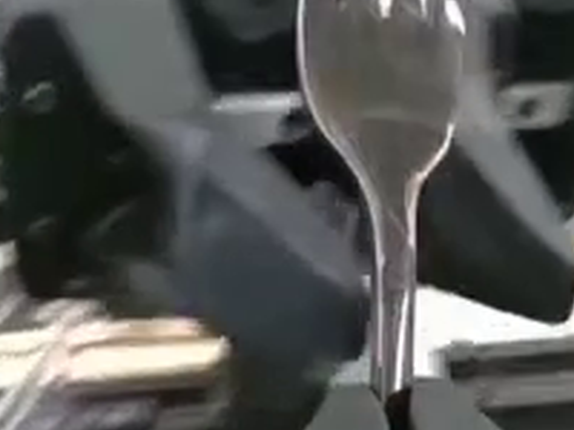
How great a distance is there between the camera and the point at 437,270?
16.3cm

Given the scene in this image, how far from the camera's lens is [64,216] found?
0.566ft

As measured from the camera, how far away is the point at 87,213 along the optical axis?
6.82 inches

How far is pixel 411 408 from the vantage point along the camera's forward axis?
95mm

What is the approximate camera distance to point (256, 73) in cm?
20.3

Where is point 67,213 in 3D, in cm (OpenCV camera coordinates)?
(-4.1, 0.0, 17.2)

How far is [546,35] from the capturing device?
21.8 cm

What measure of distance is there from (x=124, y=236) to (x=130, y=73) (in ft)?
0.105

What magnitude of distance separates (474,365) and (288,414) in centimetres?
10.3

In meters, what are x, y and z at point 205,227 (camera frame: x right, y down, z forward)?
(-0.013, 0.002, 0.148)

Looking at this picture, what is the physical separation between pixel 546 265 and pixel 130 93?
0.074 m

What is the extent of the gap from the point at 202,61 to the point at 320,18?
7.3 centimetres

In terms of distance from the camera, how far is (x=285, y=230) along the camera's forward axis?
139mm

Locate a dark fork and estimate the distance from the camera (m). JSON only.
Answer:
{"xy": [394, 7], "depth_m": 0.130}

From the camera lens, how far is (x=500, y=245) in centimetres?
15.0
